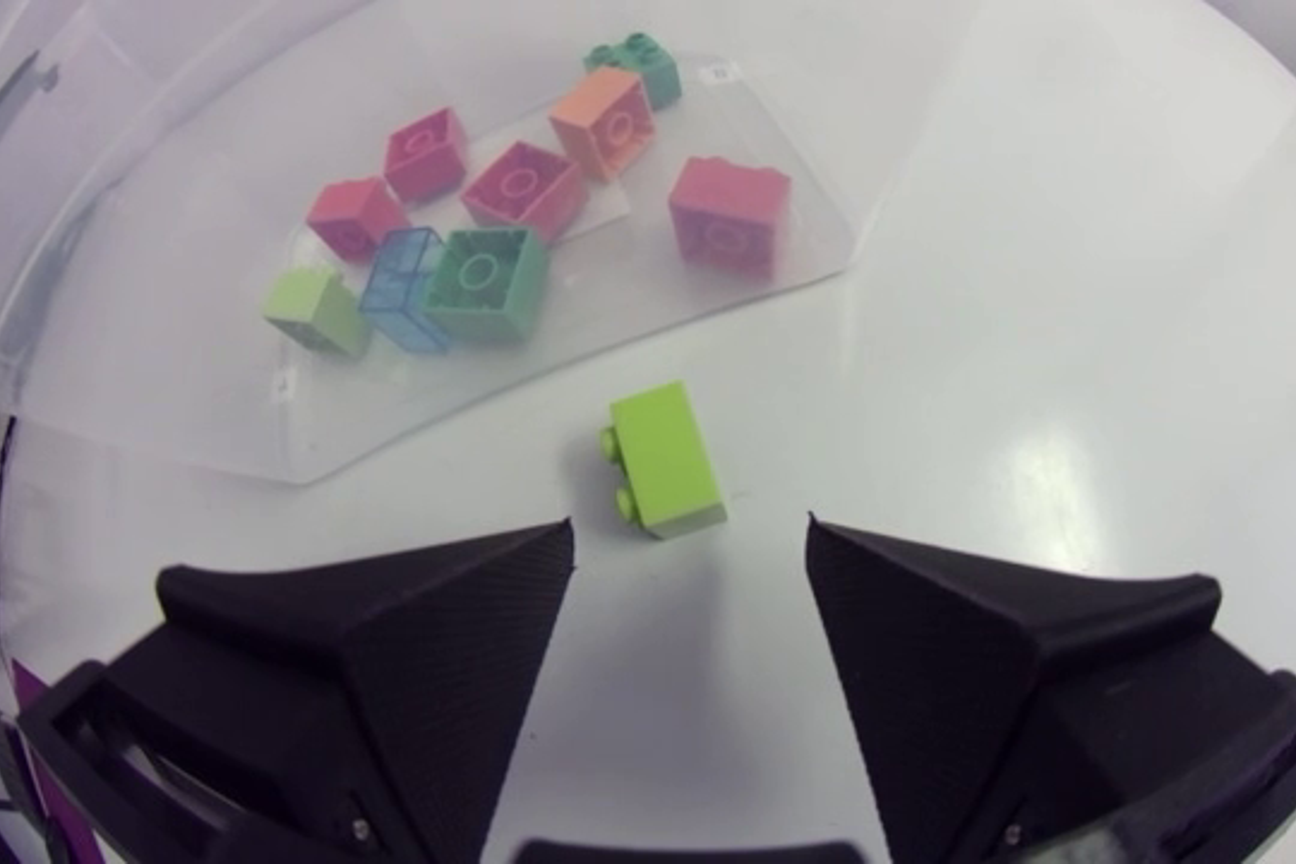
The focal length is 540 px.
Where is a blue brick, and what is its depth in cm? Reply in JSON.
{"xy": [409, 255], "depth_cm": 16.0}
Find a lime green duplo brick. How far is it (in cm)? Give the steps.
Position in the image: (670, 495)
Edge pixels: (628, 475), (703, 450)
Apparent span = sqrt((703 - 628)^2 + (475 - 450)^2) = 79 px
Physical span ≈ 1.8 cm
Depth = focal length * physical span / apparent span = 540 * 1.8 / 79 = 12.3 cm
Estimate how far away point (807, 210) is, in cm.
18.1
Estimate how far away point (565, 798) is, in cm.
12.2
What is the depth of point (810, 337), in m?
0.164
